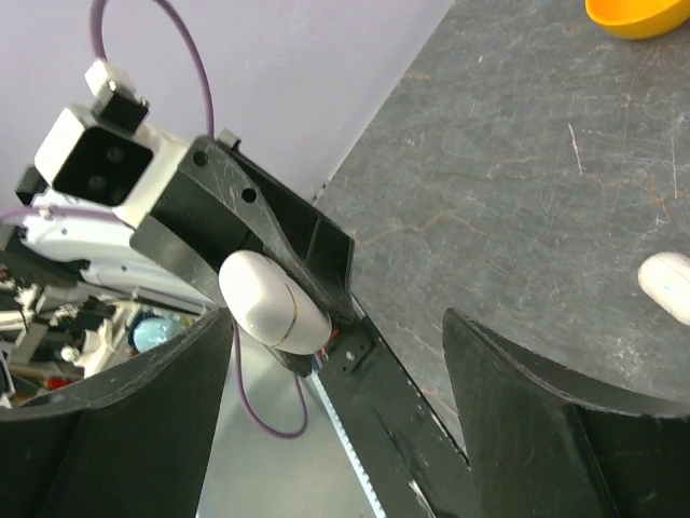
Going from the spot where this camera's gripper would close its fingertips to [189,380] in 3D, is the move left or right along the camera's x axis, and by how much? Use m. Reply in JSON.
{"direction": "left", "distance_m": 0.037}

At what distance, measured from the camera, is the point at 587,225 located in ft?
1.350

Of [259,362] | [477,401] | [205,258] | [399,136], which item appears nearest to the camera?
[477,401]

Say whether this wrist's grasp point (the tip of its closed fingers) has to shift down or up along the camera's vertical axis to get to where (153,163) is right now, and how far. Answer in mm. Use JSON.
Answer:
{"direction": "up", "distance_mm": 75}

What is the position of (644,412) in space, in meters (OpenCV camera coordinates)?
(0.044, 0.022, 0.061)

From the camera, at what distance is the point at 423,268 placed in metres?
0.544

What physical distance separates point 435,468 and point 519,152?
1.208 ft

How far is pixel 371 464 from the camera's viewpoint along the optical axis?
494mm

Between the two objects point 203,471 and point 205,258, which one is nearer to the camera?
point 203,471

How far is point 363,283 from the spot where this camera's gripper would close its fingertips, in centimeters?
46.9

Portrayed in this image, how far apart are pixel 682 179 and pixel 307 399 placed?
509mm

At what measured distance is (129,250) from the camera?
1.319 ft

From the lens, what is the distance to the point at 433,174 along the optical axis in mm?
590

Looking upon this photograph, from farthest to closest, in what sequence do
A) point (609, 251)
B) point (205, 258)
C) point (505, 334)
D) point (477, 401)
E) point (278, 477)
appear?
point (278, 477) → point (505, 334) → point (609, 251) → point (205, 258) → point (477, 401)

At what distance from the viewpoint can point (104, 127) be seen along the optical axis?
0.207m

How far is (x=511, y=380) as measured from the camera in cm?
8.9

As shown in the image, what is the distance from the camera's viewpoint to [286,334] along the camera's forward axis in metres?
0.161

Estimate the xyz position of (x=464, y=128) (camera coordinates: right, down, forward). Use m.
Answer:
(0.166, -0.180, 0.576)

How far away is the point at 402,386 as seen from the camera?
1.647 ft

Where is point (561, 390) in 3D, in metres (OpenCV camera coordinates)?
(0.041, 0.024, 0.078)

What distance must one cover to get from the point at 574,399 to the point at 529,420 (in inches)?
0.48

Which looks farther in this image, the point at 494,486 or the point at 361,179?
the point at 361,179

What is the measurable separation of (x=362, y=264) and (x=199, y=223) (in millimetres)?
417

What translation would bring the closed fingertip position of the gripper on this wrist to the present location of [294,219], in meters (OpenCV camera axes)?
(-0.025, -0.043, 0.084)

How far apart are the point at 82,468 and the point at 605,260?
43.2 cm

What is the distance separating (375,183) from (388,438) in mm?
379

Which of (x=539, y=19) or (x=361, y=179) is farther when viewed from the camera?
(x=361, y=179)
